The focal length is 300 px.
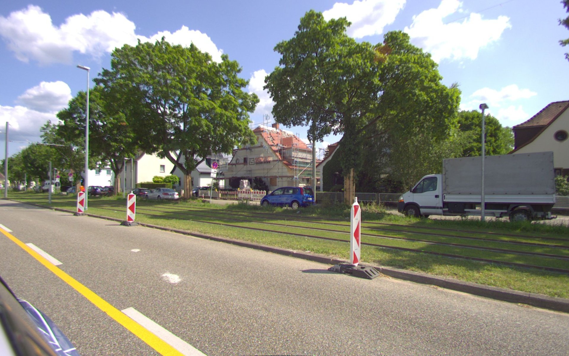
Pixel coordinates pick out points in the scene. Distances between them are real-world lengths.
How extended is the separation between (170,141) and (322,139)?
14299 mm

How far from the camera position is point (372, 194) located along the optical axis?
23.8m

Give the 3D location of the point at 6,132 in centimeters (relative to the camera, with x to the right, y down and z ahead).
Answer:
(-3714, -586, 4012)

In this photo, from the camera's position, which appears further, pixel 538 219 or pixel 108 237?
pixel 538 219

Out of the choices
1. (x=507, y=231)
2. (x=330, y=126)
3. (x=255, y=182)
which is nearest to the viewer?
(x=507, y=231)

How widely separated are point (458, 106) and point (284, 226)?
376 inches

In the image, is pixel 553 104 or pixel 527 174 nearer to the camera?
pixel 527 174

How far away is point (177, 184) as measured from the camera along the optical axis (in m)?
54.5

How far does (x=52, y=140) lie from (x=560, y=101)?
61499mm

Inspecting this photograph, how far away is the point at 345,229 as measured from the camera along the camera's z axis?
1067 centimetres

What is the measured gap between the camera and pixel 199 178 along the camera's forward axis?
49982 mm

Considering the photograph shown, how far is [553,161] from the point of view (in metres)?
10.9

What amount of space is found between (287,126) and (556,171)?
43.4 ft

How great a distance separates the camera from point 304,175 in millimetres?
39707

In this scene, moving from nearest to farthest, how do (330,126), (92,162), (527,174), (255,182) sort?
1. (527,174)
2. (330,126)
3. (255,182)
4. (92,162)

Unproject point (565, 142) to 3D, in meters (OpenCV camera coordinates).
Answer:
(20.01, -2.33, 20.73)

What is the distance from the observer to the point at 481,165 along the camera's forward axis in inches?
487

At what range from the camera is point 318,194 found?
27259 mm

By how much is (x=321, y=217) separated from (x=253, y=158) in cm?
2621

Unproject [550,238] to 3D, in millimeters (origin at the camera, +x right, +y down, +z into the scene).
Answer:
(7952, 1763, 8684)

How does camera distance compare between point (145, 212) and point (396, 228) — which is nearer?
point (396, 228)

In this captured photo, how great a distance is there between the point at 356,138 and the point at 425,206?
5284mm

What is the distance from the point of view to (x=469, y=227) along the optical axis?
10754 millimetres
